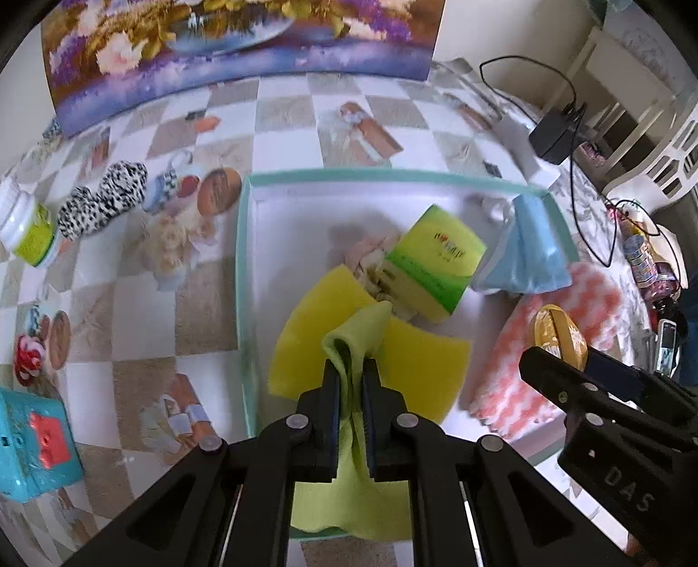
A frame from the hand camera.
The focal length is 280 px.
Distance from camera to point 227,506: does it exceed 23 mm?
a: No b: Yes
b
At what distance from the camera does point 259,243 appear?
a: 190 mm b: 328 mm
a
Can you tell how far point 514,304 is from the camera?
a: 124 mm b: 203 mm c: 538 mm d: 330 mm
b
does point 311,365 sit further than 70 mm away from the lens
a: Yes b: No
a
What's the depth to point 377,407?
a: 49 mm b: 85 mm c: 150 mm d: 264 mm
b
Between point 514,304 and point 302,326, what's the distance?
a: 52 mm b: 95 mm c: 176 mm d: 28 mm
c
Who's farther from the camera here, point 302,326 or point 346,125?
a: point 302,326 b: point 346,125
b
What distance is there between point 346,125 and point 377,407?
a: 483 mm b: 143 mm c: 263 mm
c
